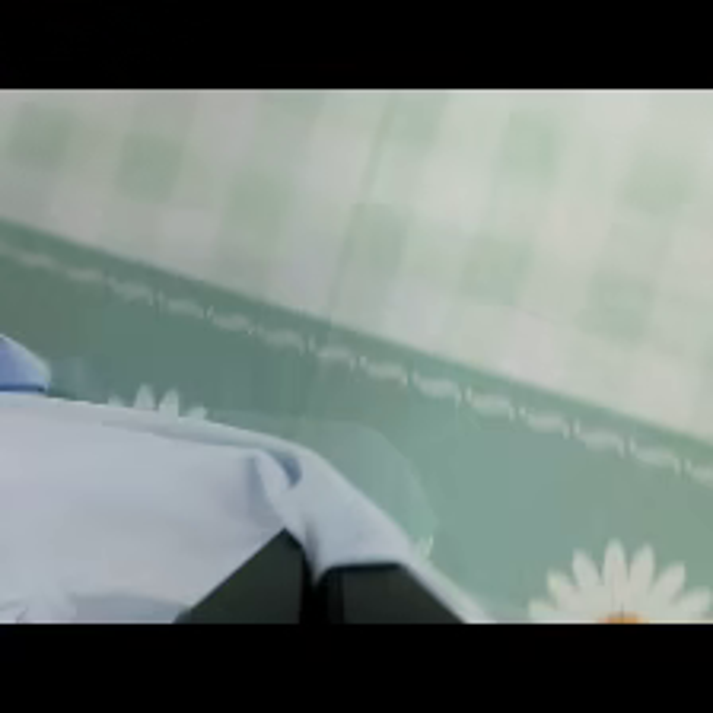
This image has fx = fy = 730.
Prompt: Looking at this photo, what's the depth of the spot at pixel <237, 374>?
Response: 474 millimetres

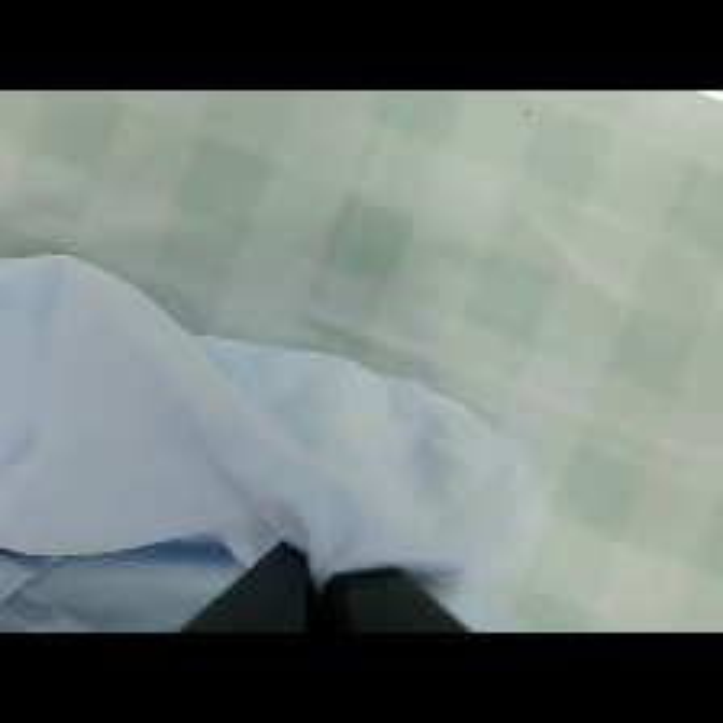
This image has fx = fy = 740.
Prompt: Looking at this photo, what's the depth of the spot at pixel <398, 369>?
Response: 373 millimetres

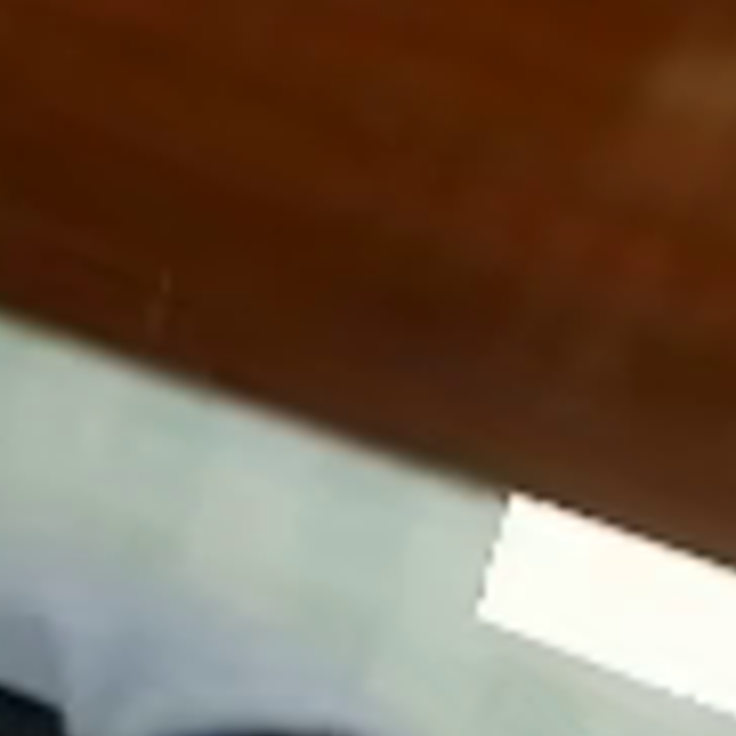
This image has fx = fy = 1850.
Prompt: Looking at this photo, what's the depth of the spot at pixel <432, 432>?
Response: 688 millimetres

